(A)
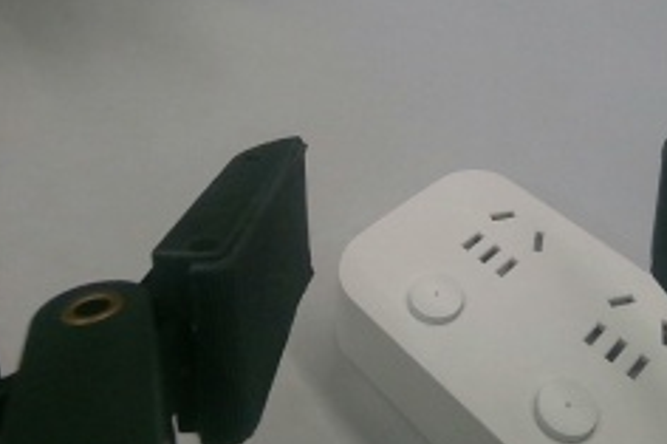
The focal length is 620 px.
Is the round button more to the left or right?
right
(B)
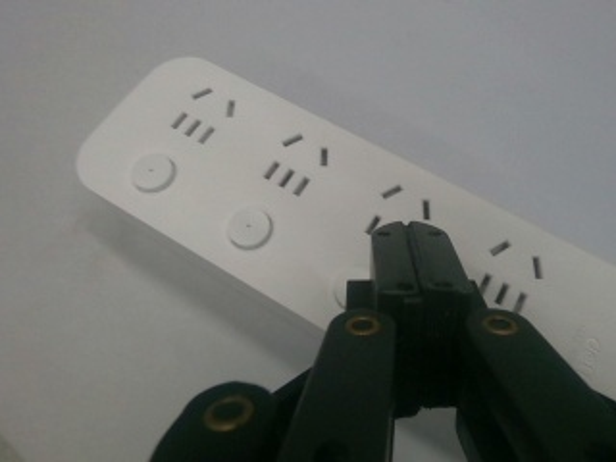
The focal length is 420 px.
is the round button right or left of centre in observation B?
left
